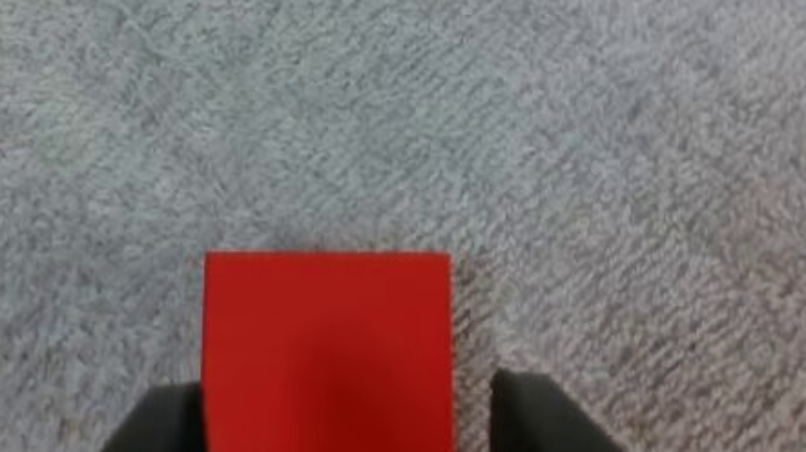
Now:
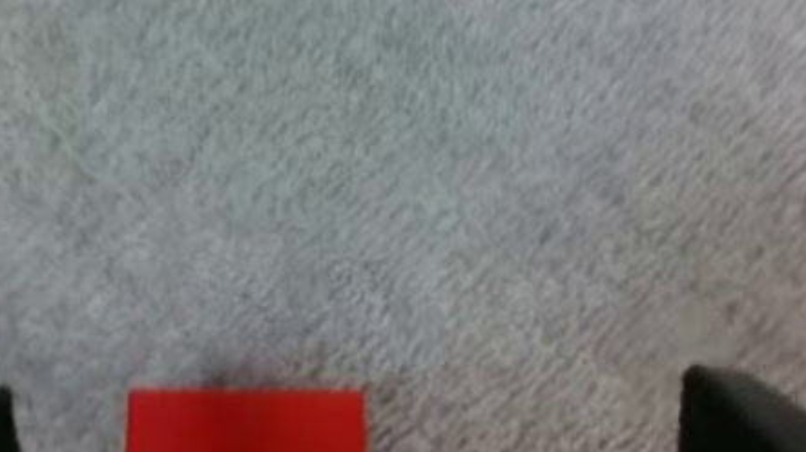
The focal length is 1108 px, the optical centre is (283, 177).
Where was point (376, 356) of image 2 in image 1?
[455, 236]
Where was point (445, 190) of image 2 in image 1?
[528, 64]
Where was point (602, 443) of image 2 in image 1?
[693, 326]
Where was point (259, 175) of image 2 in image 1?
[332, 52]
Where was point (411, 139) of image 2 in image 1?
[491, 12]
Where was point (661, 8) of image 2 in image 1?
out of view
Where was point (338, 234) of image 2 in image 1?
[414, 111]
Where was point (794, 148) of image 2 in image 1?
out of view
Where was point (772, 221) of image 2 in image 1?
out of view
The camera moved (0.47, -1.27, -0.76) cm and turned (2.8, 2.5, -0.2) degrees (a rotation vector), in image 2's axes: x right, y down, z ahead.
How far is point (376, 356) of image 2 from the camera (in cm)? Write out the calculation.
Same point in image 1: (455, 236)
Lens distortion: small
Corrected for the turn = (455, 236) rotated by (-2.8, -2.5, 0.2) degrees = (406, 291)
Shift in y = 291 - 356 = -65 px
Pixels from centre = 291 - 177 = 114 px
Depth = (focal length × move down - pixels from centre × move ahead) / shift = (1108 × (-1.27) - 114 × (-0.76)) / (-65) = (-1407.16 - (-86.64)) / (-65) = -1320.52 / (-65) = 20.3 cm
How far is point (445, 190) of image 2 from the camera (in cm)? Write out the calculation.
Same point in image 1: (528, 64)
Lens distortion: small
Corrected for the turn = (528, 64) rotated by (-2.8, -2.5, 0.2) degrees = (477, 120)
Shift in y = 120 - 190 = -70 px
Pixels from centre = 120 - 177 = -57 px
Depth = (focal length × move down - pixels from centre × move ahead) / shift = (1108 × (-1.27) - (-57) × (-0.76)) / (-70) = (-1407.16 - 43.32) / (-70) = -1450.48 / (-70) = 20.7 cm
